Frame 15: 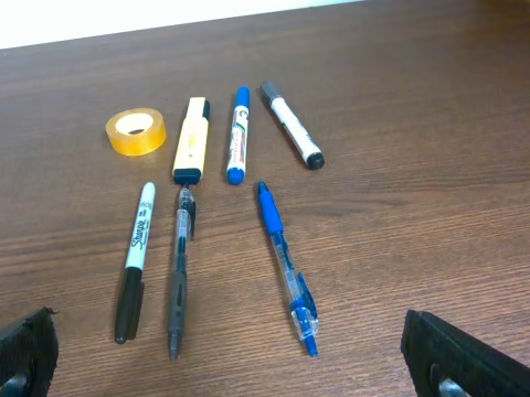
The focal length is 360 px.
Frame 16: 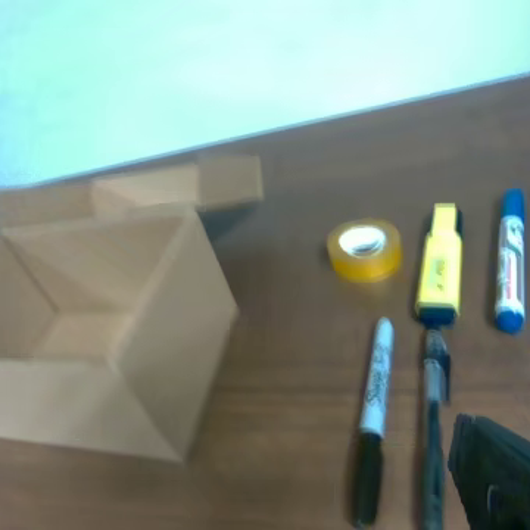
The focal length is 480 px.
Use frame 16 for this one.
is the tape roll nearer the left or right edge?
Right
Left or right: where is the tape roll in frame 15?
Left
